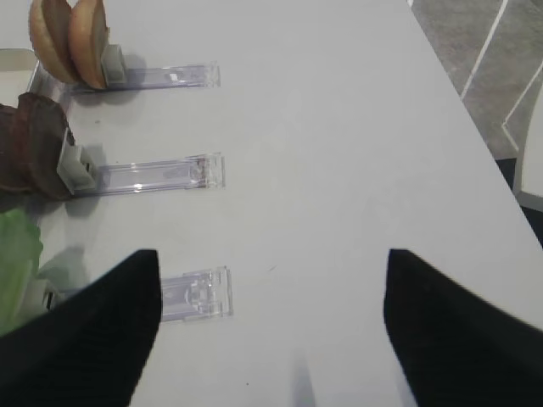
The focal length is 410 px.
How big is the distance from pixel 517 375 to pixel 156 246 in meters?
0.326

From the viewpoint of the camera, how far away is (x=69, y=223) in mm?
369

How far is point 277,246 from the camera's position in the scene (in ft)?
1.174

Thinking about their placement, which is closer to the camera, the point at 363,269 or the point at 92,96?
the point at 363,269

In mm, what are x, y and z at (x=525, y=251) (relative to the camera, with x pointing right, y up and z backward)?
(214, -52, -355)

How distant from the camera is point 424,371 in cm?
9.6

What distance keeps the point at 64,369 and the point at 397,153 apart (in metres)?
0.393

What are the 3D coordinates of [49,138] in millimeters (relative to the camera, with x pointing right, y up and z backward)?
(-186, 43, -346)

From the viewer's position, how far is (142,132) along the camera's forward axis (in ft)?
1.437

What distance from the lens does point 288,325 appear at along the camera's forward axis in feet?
1.038

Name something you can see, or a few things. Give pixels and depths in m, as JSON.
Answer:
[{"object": "lettuce", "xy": [16, 263], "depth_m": 0.277}]

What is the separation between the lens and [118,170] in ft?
1.334

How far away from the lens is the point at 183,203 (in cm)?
38.4

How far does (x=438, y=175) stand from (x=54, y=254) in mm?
355

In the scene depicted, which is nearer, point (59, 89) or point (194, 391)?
point (194, 391)

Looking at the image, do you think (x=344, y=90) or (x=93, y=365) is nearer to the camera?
(x=93, y=365)

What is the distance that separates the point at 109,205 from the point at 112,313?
1.033 ft

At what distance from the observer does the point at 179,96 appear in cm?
47.3
